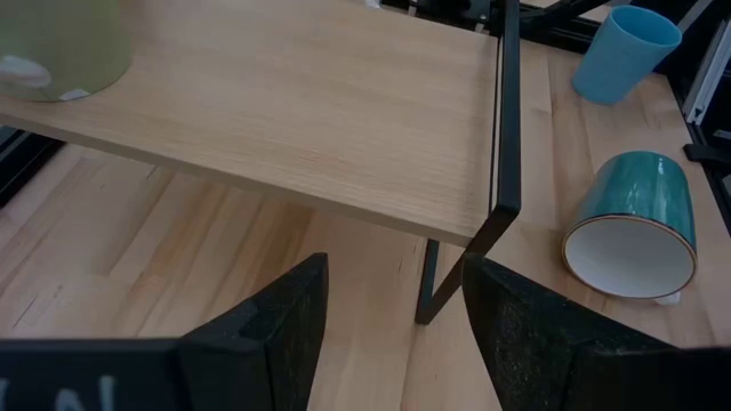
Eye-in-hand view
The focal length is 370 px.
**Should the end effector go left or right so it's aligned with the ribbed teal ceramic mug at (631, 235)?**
Right for the ribbed teal ceramic mug at (631, 235).

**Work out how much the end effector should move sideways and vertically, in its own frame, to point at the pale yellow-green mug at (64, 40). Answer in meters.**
The sideways and vertical offset from the gripper's axis to the pale yellow-green mug at (64, 40) is 0.165 meters to the left and 0.072 meters up.

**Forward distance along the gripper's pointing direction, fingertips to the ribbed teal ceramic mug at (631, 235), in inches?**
I'd say 7.2 inches.

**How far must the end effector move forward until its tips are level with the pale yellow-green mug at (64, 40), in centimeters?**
That'd be 10.7 centimeters.

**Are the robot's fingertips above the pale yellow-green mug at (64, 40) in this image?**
No.

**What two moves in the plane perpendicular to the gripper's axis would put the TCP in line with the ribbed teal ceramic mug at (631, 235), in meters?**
The gripper should go 0.207 meters to the right and 0.069 meters down.

